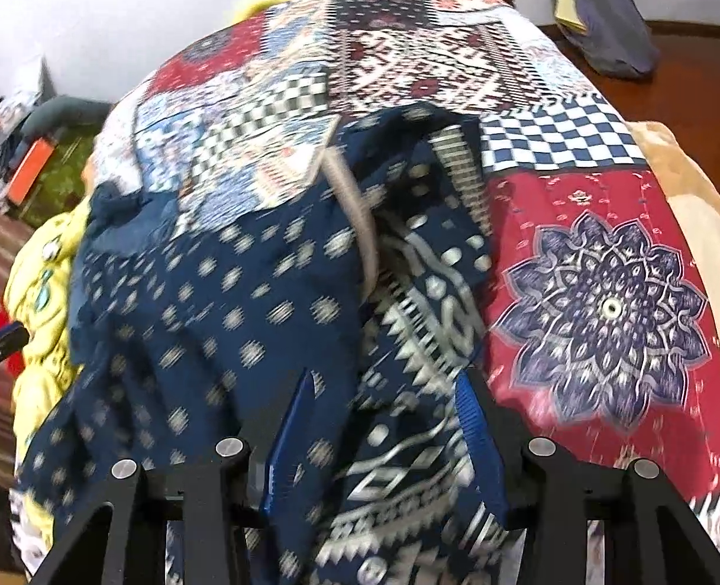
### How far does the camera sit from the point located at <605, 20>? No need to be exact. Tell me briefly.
729 mm or so.

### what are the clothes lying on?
they're lying on a colorful patchwork-patterned cover, which looks like it's on a bed.

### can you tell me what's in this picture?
a black two-fingered gripper with blue pads is held over a navy garment with white patterns, spread on a patchwork cover with a red mandala panel.

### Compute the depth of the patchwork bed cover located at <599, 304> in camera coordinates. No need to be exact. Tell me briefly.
The depth is 156 mm.

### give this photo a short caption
gripper reaching toward navy patterned clothing

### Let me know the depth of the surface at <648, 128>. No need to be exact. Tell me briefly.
208 mm.

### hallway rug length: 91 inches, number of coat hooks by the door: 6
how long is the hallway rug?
the hallway rug is 91 inches long.

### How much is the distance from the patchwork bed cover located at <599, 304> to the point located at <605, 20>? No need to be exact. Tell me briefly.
My estimate is 1253 mm.

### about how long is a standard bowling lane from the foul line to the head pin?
it's 60 feet, or about 18.3 meters.

